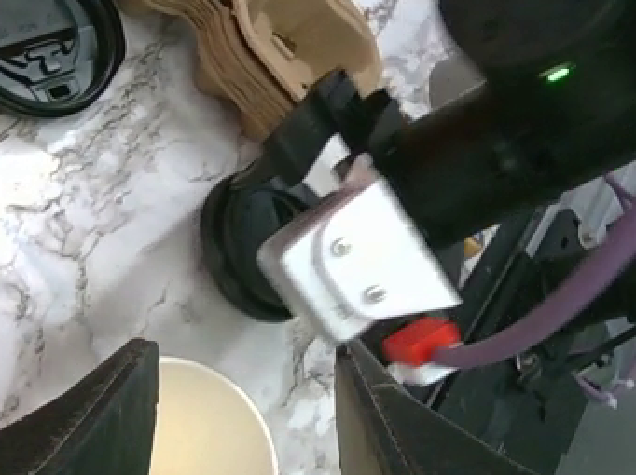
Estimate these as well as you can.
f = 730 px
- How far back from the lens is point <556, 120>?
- Somewhere near 0.248 m.
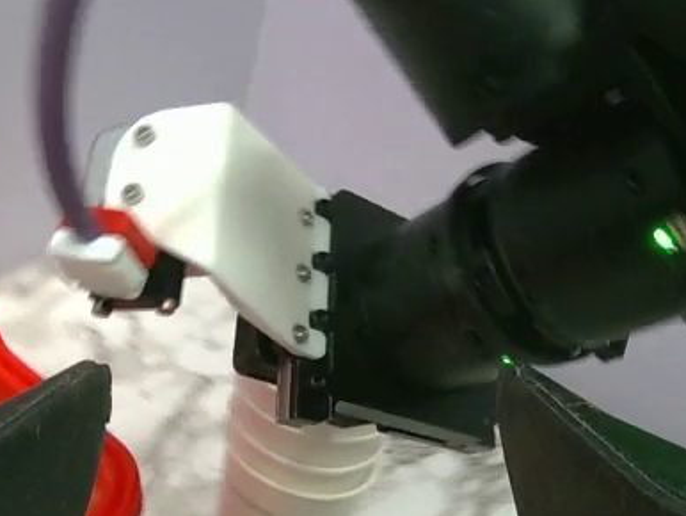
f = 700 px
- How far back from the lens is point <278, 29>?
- Somewhere near 0.680 m.
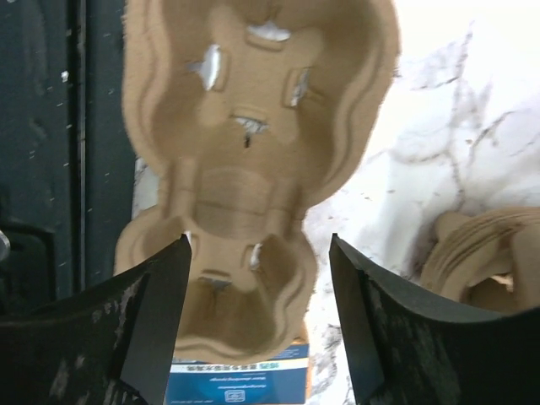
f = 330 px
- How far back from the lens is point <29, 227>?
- Somewhere near 0.203 m.
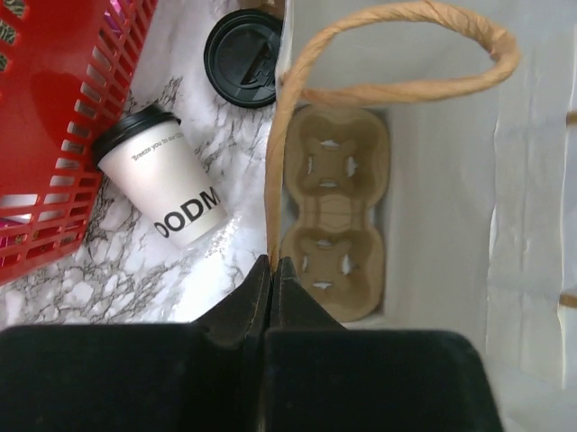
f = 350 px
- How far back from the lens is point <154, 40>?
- Somewhere near 0.381 m.
